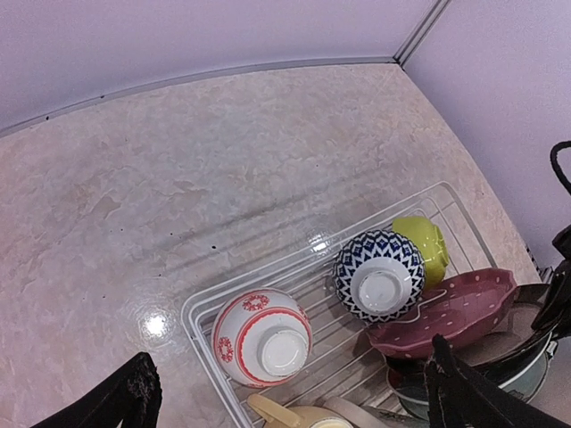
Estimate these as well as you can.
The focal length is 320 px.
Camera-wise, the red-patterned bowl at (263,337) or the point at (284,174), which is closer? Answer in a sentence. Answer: Of the point at (284,174) and the red-patterned bowl at (263,337), the one nearer the lens is the red-patterned bowl at (263,337).
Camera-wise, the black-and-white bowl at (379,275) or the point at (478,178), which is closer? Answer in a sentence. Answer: Of the point at (478,178) and the black-and-white bowl at (379,275), the one nearer the lens is the black-and-white bowl at (379,275).
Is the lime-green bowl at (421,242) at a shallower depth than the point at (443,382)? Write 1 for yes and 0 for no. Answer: 0
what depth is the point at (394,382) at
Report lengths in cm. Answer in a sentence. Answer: The distance from the camera to the point at (394,382) is 30.6 cm.
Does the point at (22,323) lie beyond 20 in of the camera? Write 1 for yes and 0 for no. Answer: 0
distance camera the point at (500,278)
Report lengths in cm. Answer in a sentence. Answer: The point at (500,278) appears at a camera distance of 31.1 cm.
